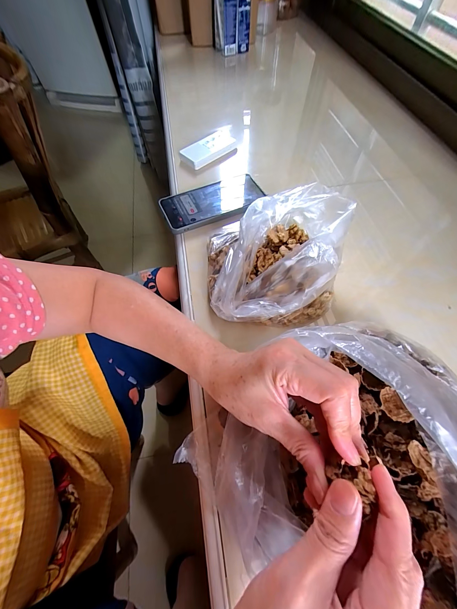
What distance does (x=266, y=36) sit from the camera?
748mm

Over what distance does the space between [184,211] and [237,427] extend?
1.013ft

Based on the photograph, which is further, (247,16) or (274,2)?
(274,2)

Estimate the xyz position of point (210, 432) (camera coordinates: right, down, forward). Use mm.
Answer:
(-18, 124, 242)

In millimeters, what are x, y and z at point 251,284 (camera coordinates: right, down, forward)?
(26, -23, 280)

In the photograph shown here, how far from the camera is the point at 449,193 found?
0.435m

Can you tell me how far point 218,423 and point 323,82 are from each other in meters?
1.141

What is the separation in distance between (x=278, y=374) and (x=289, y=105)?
135.3cm

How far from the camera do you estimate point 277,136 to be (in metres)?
1.338

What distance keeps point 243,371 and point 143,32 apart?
42.03 inches

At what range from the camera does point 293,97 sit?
3.479 ft

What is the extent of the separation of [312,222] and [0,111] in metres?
0.543

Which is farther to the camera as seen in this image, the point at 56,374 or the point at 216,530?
the point at 56,374

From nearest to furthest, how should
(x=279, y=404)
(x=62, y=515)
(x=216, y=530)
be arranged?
(x=279, y=404)
(x=216, y=530)
(x=62, y=515)

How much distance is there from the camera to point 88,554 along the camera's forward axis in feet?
1.072

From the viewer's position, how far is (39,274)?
0.254 metres

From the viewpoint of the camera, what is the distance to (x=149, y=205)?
4.358 ft

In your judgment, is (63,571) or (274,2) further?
(274,2)

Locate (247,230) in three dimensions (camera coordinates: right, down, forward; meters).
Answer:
(0.020, -0.079, 0.265)

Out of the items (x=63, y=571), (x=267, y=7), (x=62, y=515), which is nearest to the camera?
(x=63, y=571)

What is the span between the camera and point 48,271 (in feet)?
0.885

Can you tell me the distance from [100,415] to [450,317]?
50.3cm

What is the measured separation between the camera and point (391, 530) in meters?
0.127
